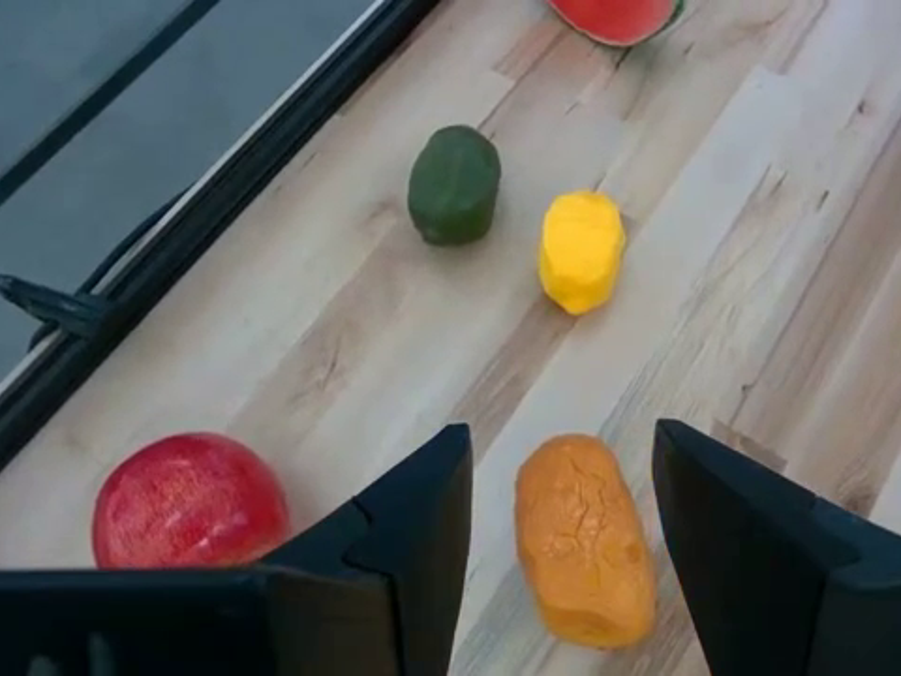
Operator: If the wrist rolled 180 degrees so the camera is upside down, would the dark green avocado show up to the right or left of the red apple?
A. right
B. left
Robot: B
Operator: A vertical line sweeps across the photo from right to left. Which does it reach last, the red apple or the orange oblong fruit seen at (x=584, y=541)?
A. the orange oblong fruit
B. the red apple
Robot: B
